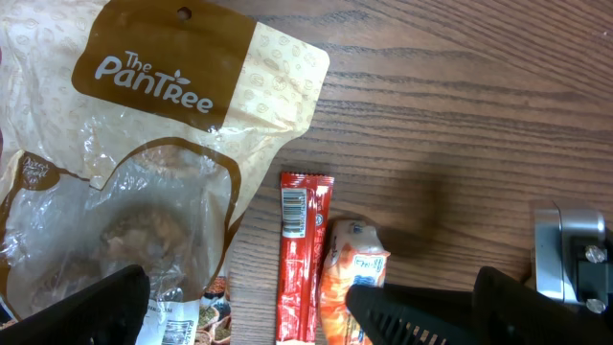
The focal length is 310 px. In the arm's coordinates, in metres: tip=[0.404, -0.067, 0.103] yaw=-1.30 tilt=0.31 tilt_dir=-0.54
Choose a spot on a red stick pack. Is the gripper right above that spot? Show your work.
Red stick pack: pixel (305, 188)
Where the gripper would land: (266, 185)
Gap right in the image ≈ 0.023 m
Gap up in the image ≈ -0.001 m
Image right, in the arm's axes = (cos(yaw), sin(yaw)) = (cos(-1.30), sin(-1.30)) = (0.267, -0.964)
Image up, in the arm's axes = (-sin(yaw), cos(yaw)) = (0.964, 0.267)
Move = gap right × image right + gap up × image up = 0.023 × (0.267, -0.964) + (-0.001) × (0.964, 0.267) = (0.005, -0.022) m
New position = tip + move = (0.404, -0.067) + (0.005, -0.022) = (0.409, -0.089) m
Distance to move = √(0.005² + (-0.022)²) = 0.023 m
Lined up (within 0.02 m)? 0.023 ≥ 0.02, so no
